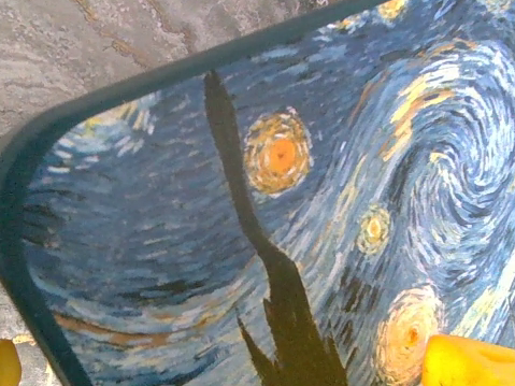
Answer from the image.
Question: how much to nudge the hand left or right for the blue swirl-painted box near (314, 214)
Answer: 1.6 centimetres right

